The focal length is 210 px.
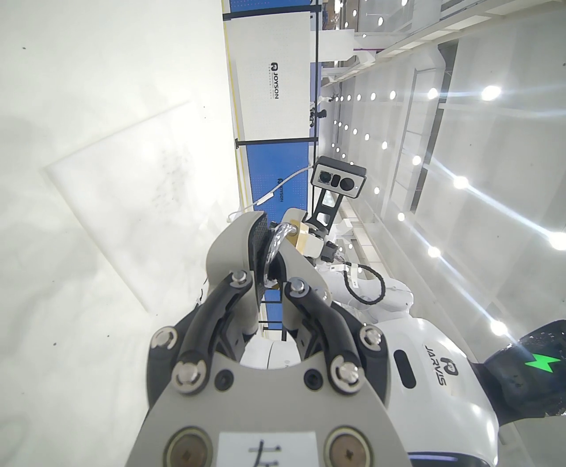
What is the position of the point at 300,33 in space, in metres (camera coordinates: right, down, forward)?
(0.285, -2.261, 2.272)

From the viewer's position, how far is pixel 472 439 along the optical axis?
0.949 ft

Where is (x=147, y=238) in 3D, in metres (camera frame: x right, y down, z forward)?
(-0.157, 0.005, 0.256)

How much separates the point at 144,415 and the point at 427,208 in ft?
23.86

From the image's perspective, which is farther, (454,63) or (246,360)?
(454,63)

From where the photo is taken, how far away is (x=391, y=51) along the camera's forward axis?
5868 millimetres

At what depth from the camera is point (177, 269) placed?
0.33 metres

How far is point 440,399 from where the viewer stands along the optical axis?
0.32 meters

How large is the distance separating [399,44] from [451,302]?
7144mm

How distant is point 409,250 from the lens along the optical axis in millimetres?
6516

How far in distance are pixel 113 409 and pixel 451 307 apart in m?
7.11

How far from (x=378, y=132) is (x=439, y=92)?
220.9 cm

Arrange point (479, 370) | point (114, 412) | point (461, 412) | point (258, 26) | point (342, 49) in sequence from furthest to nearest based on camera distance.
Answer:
1. point (342, 49)
2. point (258, 26)
3. point (479, 370)
4. point (461, 412)
5. point (114, 412)

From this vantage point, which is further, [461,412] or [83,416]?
[461,412]

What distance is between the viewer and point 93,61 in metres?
0.17

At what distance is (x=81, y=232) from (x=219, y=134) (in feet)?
1.38

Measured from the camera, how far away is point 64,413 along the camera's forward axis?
0.15m

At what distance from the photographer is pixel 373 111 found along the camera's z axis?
745.3 centimetres

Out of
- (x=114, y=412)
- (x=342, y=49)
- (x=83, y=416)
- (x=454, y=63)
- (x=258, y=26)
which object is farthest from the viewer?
(x=342, y=49)

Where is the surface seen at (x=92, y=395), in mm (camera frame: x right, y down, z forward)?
(-170, 150, 179)

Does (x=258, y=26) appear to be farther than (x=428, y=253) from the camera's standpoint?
No

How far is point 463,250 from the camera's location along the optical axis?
494.5cm

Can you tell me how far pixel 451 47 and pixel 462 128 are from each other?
2162 mm
